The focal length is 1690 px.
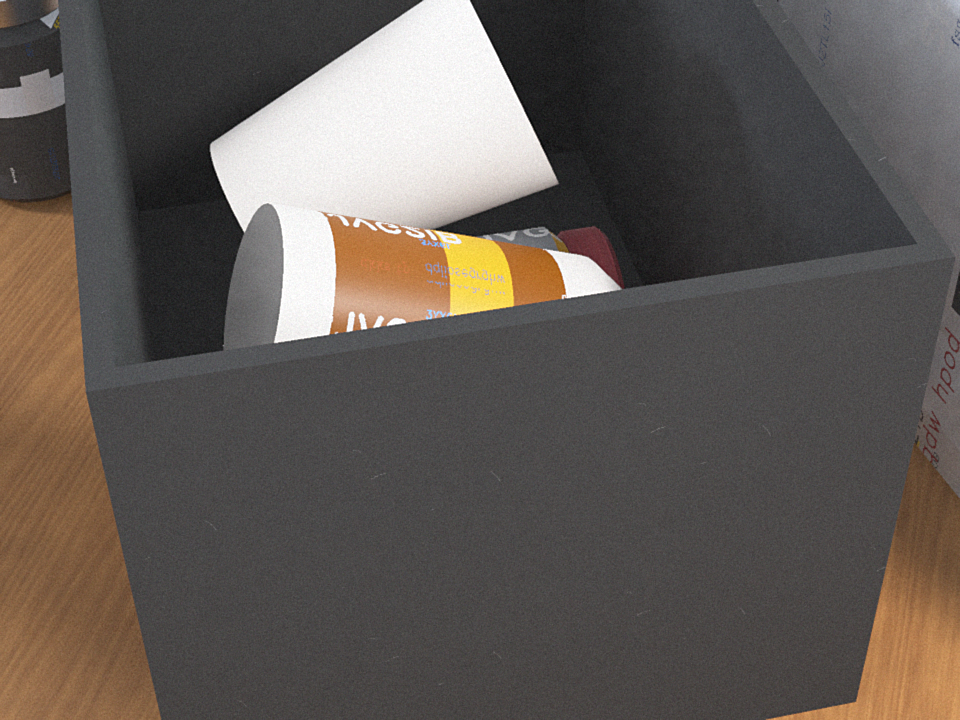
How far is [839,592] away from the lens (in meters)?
0.468

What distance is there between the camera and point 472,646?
44.8 centimetres

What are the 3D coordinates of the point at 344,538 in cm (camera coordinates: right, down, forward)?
(-3.3, 4.3, 40.9)

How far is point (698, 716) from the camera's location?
1.616 feet

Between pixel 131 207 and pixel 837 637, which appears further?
pixel 131 207

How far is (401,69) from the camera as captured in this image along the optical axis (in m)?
0.517

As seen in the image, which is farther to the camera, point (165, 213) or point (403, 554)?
point (165, 213)

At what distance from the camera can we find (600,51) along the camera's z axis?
657 mm

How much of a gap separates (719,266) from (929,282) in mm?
157

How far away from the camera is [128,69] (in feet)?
2.114

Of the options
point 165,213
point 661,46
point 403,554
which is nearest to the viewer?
point 403,554

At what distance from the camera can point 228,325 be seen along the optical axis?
51.6cm

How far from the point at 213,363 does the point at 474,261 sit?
14.3 centimetres

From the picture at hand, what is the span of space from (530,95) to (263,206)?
22.4cm

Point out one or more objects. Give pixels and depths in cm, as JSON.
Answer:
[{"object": "cup", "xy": [392, 131], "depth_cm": 51.6}]

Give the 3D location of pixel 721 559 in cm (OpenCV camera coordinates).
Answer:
(6.4, 5.3, 44.7)

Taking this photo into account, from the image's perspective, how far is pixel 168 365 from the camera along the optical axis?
0.368 m

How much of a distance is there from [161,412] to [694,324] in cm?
12.2
